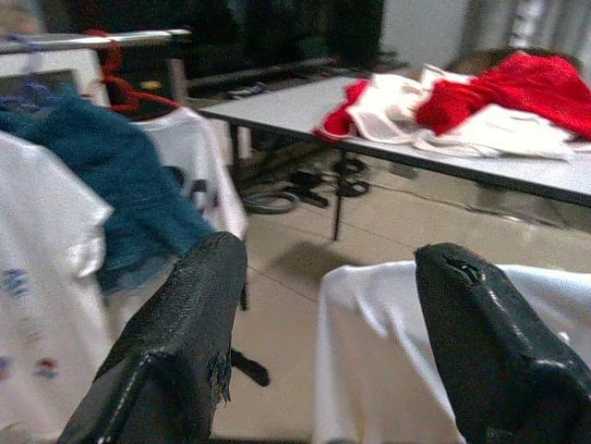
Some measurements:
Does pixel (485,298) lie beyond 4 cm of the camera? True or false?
true
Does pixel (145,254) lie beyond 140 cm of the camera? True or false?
false
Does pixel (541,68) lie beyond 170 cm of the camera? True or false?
false
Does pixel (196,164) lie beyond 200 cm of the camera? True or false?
false
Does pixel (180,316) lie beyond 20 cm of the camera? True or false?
false
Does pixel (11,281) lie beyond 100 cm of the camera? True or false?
false
